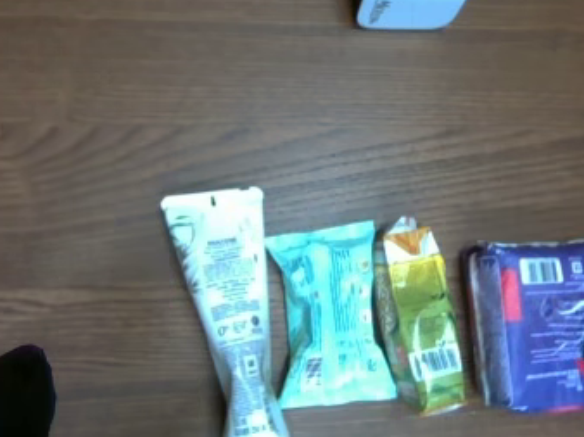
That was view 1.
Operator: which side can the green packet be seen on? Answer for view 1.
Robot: right
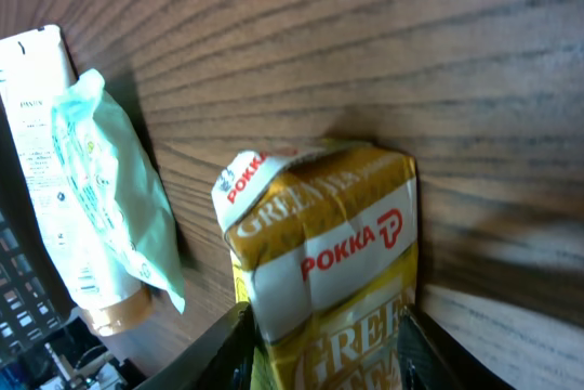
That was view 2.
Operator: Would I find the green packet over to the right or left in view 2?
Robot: left
